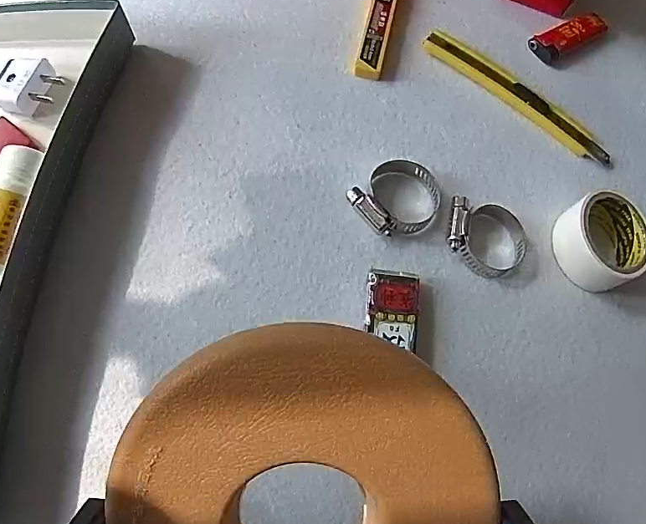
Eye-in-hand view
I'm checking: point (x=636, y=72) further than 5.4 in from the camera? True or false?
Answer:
true
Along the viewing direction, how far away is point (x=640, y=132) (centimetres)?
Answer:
approx. 27.8 cm
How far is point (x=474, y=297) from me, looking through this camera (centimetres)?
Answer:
approx. 23.8 cm
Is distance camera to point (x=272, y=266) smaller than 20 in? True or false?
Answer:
true
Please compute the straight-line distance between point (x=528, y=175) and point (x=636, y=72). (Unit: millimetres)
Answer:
approx. 143 mm
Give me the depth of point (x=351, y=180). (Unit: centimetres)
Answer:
approx. 25.0 cm
